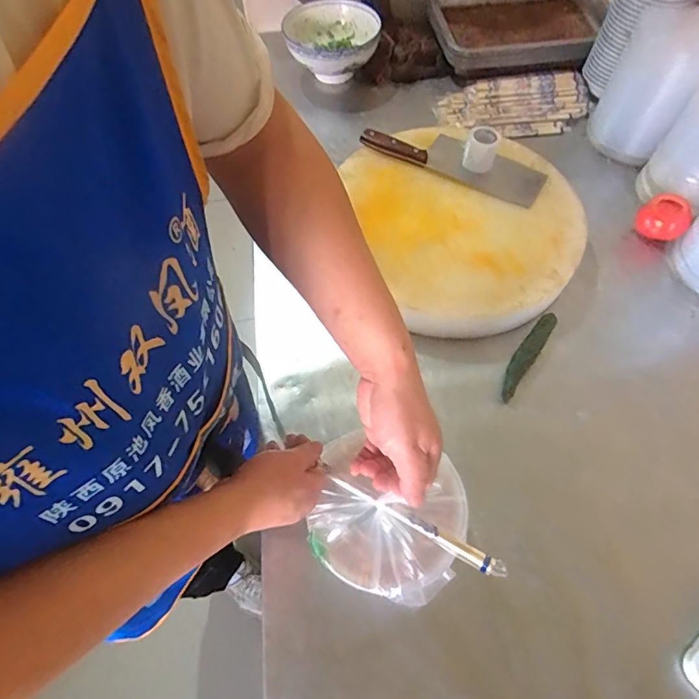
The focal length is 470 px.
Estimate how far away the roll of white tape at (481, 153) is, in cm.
77.9
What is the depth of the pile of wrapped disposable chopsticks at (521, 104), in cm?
95.8
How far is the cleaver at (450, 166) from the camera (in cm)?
80.9
